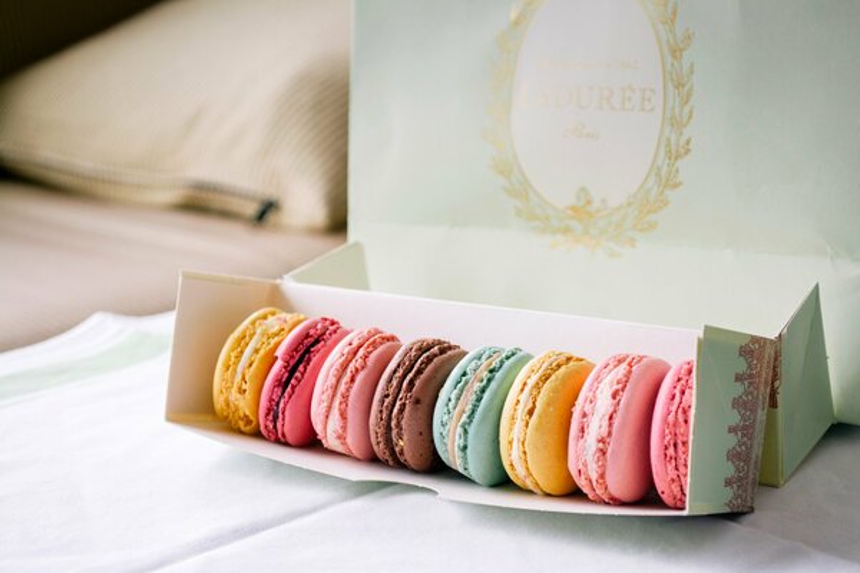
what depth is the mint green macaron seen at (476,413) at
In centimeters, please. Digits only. 53.1
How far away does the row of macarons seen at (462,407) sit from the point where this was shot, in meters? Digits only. 0.533
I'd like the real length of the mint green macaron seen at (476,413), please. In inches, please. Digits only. 1.7
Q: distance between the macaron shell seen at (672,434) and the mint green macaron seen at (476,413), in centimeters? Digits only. 6.7
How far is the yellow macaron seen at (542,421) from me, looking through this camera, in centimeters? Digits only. 51.9
